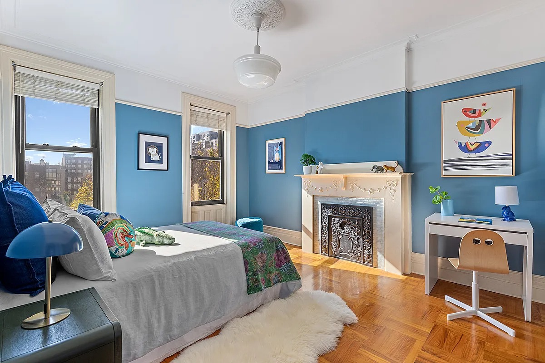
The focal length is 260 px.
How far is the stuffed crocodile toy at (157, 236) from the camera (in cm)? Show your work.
Edges: (136, 240), (174, 238)
Real size: about 34.8 cm
Apparent size = sqrt((174 - 136)^2 + (240 - 238)^2) = 38 px
Distance = focal length * real size / apparent size = 260 * 34.8 / 38 = 238.1 cm
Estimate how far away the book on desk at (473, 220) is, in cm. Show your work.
Edges: (458, 218), (492, 221)
Real size: about 32.9 cm
Apparent size = sqrt((492 - 458)^2 + (221 - 218)^2) = 34 px
Distance = focal length * real size / apparent size = 260 * 32.9 / 34 = 251.6 cm
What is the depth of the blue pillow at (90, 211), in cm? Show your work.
Edges: (78, 204), (98, 217)
Real size: about 19.3 cm
Apparent size = sqrt((98 - 78)^2 + (217 - 204)^2) = 24 px
Distance = focal length * real size / apparent size = 260 * 19.3 / 24 = 209.1 cm
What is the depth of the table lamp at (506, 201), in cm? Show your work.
Edges: (507, 185), (507, 221)
Real size: about 32.6 cm
Apparent size = 221 - 185 = 36 px
Distance = focal length * real size / apparent size = 260 * 32.6 / 36 = 235.4 cm
